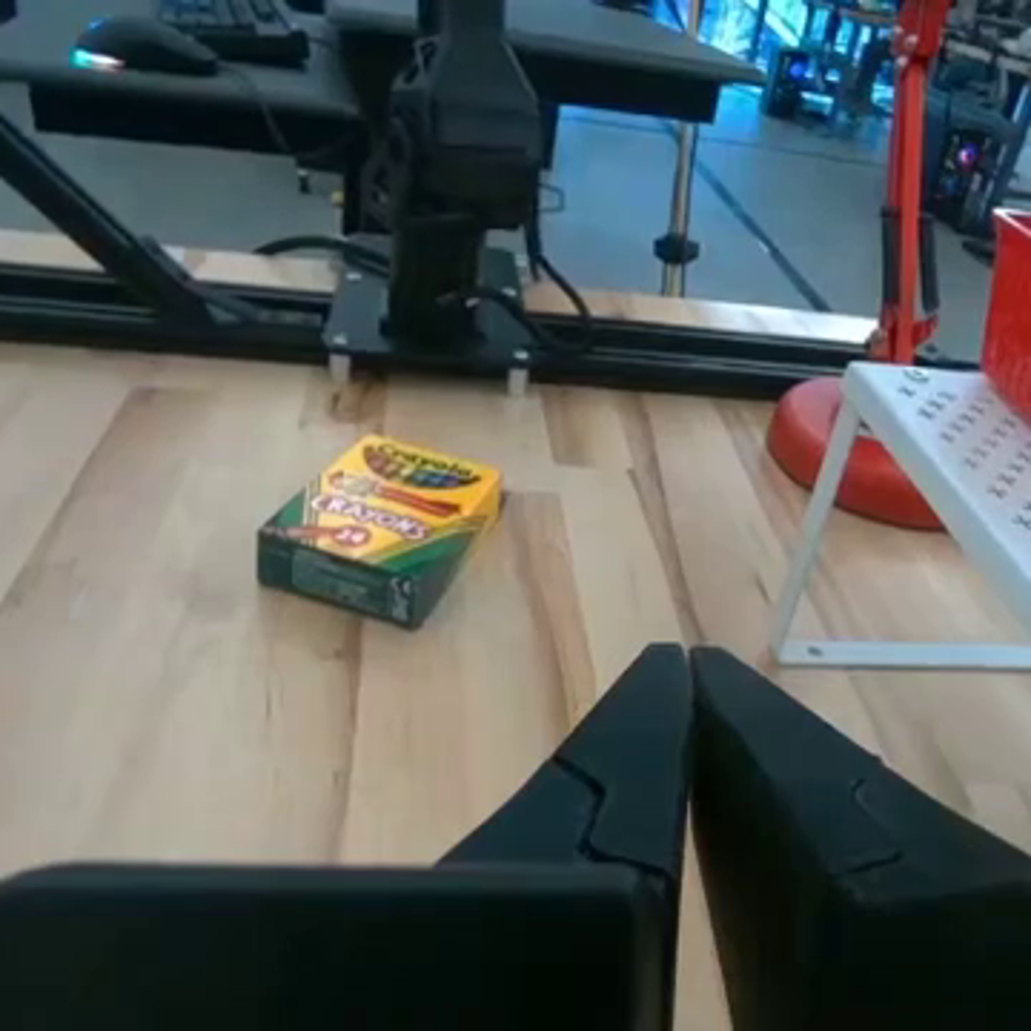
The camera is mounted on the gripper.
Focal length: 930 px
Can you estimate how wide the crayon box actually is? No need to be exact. My estimate is 8cm.
